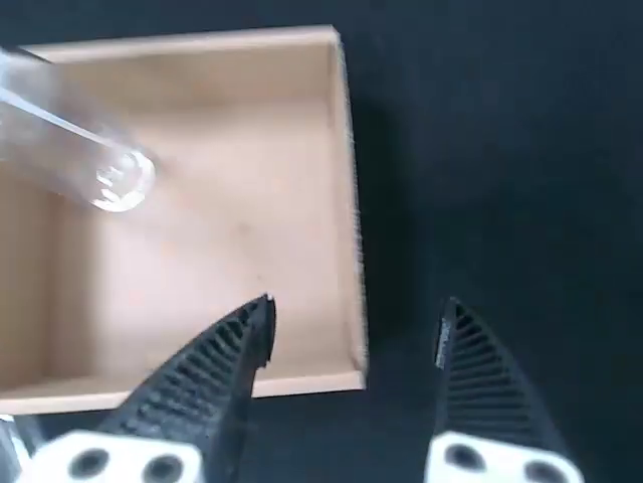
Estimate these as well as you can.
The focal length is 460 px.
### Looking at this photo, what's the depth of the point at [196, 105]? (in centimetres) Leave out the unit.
25.8

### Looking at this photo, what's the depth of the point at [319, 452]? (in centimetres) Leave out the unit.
24.2

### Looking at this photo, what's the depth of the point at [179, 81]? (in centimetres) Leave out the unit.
23.8

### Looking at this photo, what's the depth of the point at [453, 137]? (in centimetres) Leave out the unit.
26.0

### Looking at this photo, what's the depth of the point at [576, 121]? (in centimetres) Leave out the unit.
25.9

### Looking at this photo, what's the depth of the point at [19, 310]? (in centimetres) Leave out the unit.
23.9

